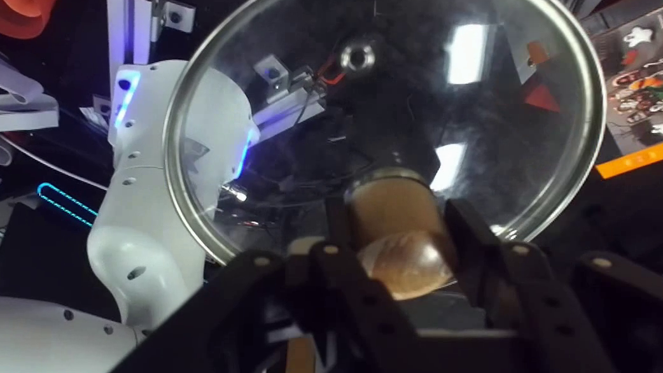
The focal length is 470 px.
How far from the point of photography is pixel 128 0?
18.45 inches

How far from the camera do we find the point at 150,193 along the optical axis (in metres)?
0.442

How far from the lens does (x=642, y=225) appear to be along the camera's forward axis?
6.778 feet

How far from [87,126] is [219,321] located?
2.189 feet

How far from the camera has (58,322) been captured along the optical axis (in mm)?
359

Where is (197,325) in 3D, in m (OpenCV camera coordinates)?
(-0.027, 0.028, 0.094)

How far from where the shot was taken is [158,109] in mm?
489

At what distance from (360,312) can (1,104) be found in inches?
26.47

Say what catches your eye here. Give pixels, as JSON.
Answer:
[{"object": "lid", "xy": [392, 112]}]

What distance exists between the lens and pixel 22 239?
0.621m

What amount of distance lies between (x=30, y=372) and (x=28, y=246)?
0.364 m

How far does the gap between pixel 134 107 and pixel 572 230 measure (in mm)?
2085

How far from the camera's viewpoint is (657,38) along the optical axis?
2.205 ft

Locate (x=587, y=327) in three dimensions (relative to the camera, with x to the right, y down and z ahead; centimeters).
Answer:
(4.9, 2.7, 9.2)

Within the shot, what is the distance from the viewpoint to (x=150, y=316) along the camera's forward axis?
423 millimetres

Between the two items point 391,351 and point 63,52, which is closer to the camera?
point 391,351

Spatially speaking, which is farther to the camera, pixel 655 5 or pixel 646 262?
pixel 646 262
